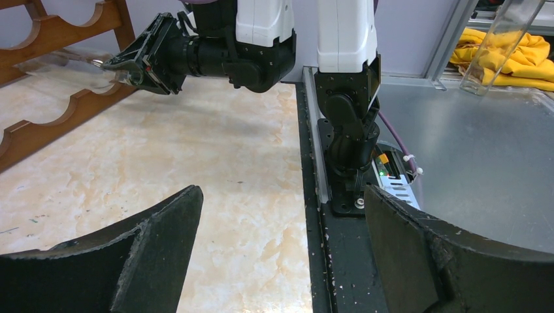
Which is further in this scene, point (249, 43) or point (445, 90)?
point (445, 90)

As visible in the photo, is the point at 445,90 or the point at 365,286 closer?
the point at 365,286

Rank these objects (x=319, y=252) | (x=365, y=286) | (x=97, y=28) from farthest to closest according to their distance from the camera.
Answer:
(x=97, y=28)
(x=319, y=252)
(x=365, y=286)

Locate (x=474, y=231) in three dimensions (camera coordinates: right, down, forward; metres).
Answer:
(0.243, 0.095, 0.352)

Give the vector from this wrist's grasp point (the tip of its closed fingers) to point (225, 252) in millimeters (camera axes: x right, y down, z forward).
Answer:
(-61, 85, 157)

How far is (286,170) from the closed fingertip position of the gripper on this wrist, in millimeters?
257

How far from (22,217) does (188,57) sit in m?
0.278

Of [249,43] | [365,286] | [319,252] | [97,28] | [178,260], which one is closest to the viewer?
[178,260]

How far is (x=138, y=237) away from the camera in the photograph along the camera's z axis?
86 millimetres

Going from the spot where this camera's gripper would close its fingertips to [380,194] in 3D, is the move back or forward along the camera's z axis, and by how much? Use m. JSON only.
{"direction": "back", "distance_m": 0.021}

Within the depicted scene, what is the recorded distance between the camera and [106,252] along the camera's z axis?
7.1 cm

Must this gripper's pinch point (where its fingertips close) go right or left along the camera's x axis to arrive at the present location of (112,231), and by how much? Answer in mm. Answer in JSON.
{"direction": "left", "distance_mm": 53}

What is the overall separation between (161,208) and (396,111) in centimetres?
52.7

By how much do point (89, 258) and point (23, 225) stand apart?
1.147 feet

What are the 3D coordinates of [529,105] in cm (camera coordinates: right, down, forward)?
(54.3, -11.2, 61.0)

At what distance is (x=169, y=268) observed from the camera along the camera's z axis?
108mm

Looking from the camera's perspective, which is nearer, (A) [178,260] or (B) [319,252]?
(A) [178,260]

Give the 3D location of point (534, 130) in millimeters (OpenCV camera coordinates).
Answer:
(486, -51, 536)

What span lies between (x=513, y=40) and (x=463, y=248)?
685 mm

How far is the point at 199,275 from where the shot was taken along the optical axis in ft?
0.936

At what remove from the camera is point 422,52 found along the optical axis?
0.631 meters

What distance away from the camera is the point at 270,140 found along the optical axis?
452 millimetres

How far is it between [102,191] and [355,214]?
31.7cm

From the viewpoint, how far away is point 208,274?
28.7 cm

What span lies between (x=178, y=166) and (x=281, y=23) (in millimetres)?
234

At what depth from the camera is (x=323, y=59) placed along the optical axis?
306mm

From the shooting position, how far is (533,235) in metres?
0.354
